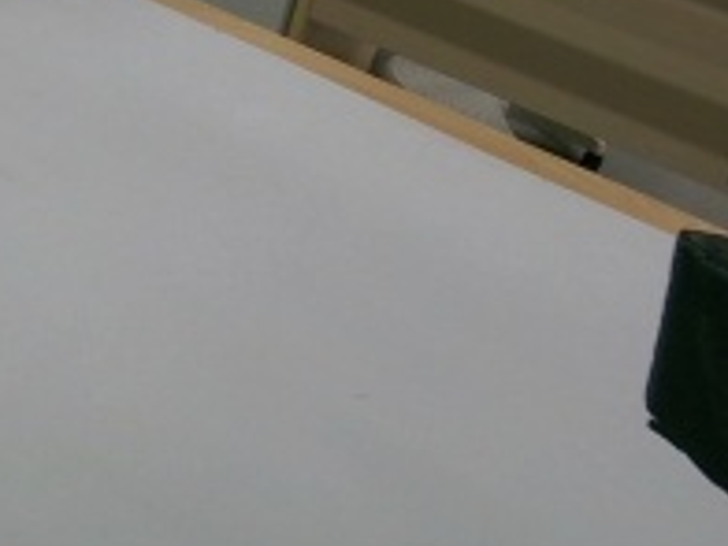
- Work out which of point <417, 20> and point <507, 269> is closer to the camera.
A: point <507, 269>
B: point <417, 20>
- A
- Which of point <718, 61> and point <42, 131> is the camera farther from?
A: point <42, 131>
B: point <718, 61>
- B
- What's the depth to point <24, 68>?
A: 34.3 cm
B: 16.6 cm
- A
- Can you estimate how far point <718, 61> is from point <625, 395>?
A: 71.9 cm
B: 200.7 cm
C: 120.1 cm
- C
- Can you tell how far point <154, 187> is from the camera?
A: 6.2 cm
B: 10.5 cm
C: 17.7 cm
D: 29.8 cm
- D
